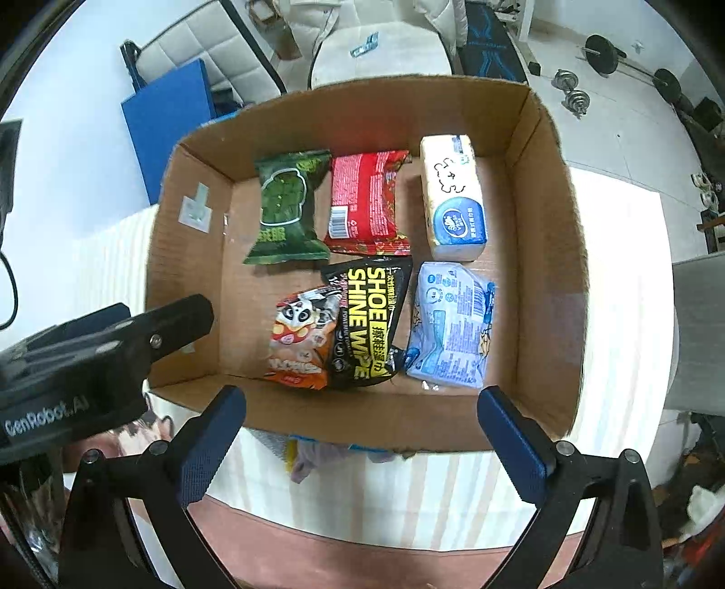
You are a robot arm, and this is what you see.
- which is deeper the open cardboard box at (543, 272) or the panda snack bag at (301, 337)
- The panda snack bag
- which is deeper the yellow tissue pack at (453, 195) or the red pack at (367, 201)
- The red pack
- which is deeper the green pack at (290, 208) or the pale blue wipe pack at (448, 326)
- The green pack
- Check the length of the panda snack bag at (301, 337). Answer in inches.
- About 3.3 inches
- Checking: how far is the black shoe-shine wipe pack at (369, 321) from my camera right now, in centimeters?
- About 23.4 centimeters
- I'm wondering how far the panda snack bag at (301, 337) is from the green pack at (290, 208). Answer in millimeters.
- About 112 millimeters
